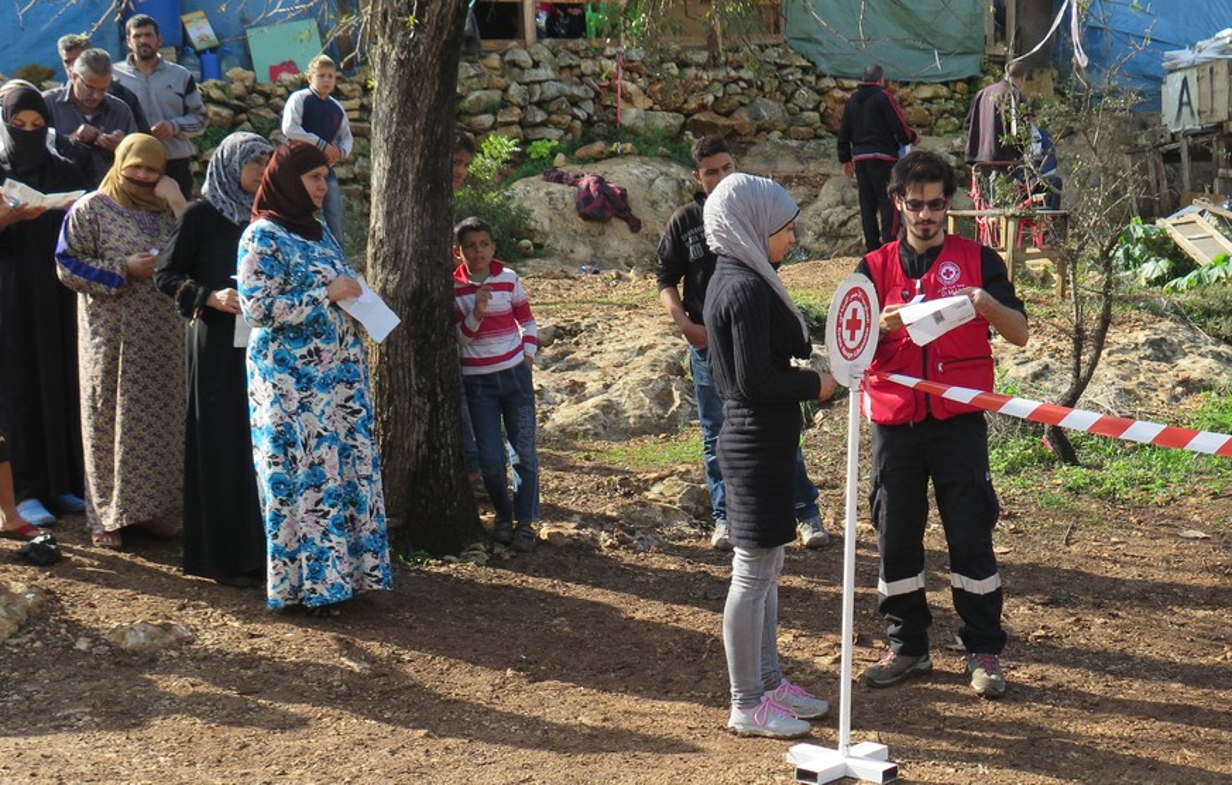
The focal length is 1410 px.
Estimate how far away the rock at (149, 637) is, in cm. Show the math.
Opposite edges: (104, 636), (195, 636)
Real span ≈ 35.0 cm
Span in the image = 195 - 104 = 91 px
Depth = focal length * real span / span in the image = 1410 * 35.0 / 91 = 542.3 cm
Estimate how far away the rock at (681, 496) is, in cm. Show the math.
Opposite edges: (649, 488), (710, 511)
Real span ≈ 36.7 cm
Span in the image = sqrt((710 - 649)^2 + (511 - 488)^2) = 65 px
Depth = focal length * real span / span in the image = 1410 * 36.7 / 65 = 796.1 cm
